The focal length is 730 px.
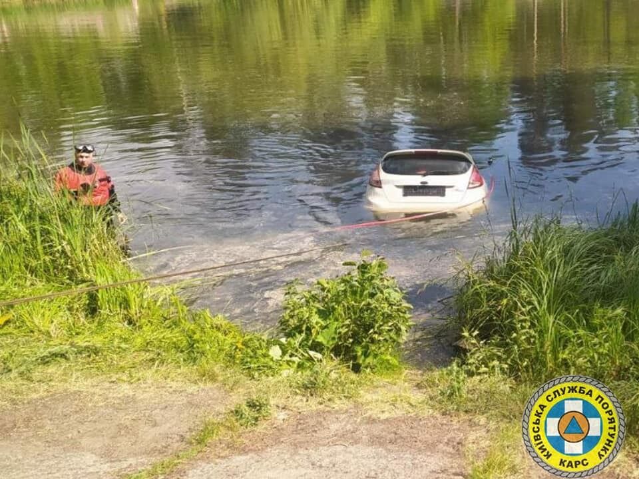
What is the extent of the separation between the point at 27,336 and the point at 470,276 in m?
4.83

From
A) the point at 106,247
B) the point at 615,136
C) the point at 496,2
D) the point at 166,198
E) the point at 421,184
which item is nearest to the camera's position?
the point at 106,247

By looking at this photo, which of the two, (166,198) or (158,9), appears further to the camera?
(158,9)

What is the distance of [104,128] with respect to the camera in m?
24.0

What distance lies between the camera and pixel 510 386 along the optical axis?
6.64 meters

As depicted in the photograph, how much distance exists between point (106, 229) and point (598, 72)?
25.6 metres

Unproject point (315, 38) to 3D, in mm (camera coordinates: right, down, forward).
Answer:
(-273, -12646, 46125)

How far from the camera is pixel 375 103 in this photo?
2605cm

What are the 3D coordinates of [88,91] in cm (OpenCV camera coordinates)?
(-974, -623, 3081)

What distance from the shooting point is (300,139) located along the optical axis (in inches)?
843

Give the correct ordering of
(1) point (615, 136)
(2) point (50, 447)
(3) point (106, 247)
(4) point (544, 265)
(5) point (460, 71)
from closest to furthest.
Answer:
(2) point (50, 447) < (4) point (544, 265) < (3) point (106, 247) < (1) point (615, 136) < (5) point (460, 71)

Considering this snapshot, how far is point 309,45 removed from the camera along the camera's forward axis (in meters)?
43.0

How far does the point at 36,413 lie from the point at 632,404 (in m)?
4.91

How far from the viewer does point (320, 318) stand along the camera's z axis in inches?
291

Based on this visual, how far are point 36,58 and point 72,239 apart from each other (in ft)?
120

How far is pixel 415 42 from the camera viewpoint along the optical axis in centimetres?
4241

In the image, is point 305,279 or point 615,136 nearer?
point 305,279

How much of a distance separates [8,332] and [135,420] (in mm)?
2475

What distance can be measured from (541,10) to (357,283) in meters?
53.4

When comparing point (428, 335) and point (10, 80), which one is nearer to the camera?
point (428, 335)

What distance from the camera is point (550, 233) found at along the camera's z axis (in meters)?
8.02

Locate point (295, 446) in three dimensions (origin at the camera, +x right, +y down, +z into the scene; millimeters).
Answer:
(-183, 1560, 5523)

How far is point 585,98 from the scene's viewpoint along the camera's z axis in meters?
25.4
